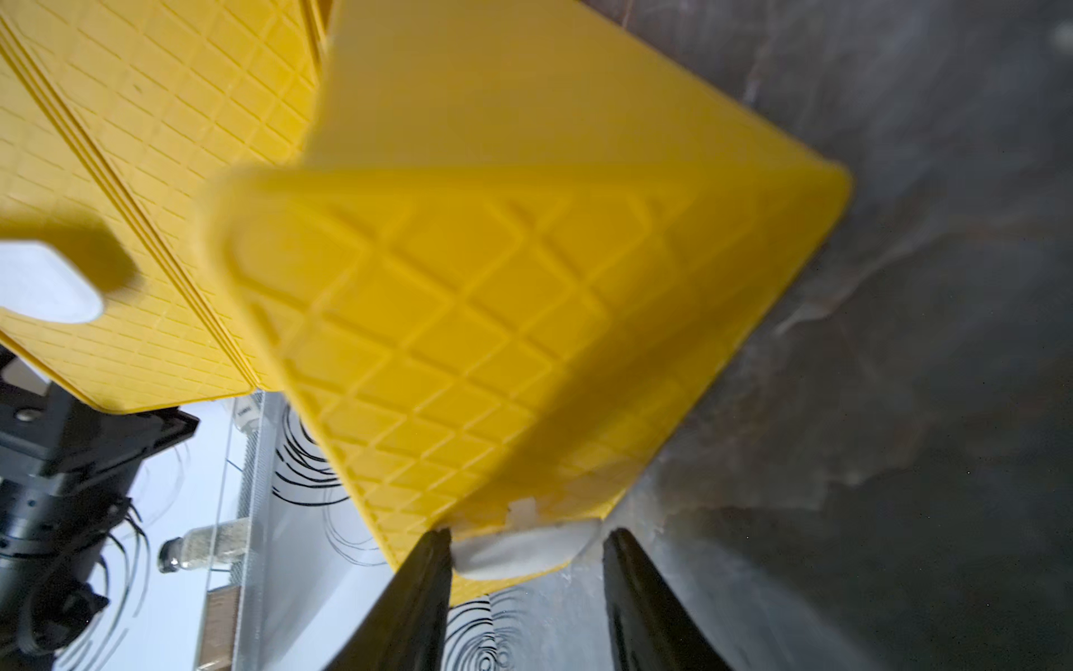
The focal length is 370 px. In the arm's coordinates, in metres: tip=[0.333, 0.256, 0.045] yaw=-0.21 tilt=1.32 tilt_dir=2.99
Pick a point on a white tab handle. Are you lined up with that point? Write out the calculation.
White tab handle: at (509, 557)
Where the gripper would land if it went straight down: (528, 547)
Offset right in the image ~ -0.001 m
Offset up in the image ~ -0.004 m
Image right, in the arm's axes = (cos(yaw), sin(yaw)) = (cos(-0.21), sin(-0.21)) = (0.978, -0.208)
Image up, in the arm's axes = (-sin(yaw), cos(yaw)) = (0.208, 0.978)
Move = offset right * image right + offset up * image up = -0.001 * (0.978, -0.208) + (-0.004) * (0.208, 0.978) = (-0.002, -0.004) m
Target = tip + move = (0.333, 0.256) + (-0.002, -0.004) = (0.331, 0.252) m
Length of the move = sqrt((-0.002)**2 + (-0.004)**2) = 0.004 m
Lined up (within 0.02 m)? 0.004 < 0.02, so yes
